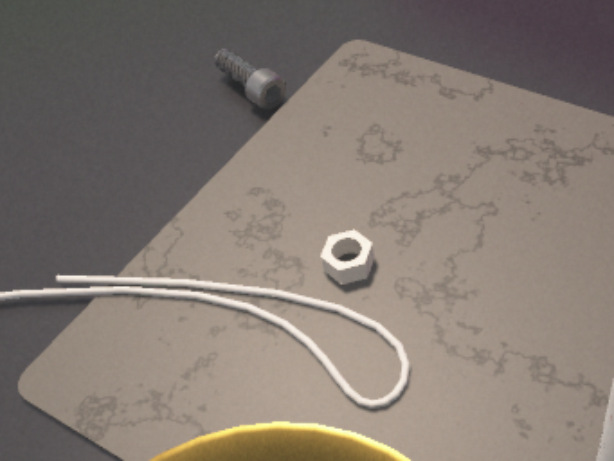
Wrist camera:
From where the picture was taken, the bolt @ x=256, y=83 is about 42.6 centimetres away.
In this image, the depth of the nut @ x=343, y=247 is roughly 36.0 centimetres.
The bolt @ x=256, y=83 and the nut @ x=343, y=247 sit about 11.2 centimetres from each other.
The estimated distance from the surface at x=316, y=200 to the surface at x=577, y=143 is 12.5 centimetres.
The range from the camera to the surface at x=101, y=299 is 37.0 centimetres.
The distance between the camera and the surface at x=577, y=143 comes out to 38.4 centimetres.
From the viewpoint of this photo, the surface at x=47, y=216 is 41.2 centimetres away.
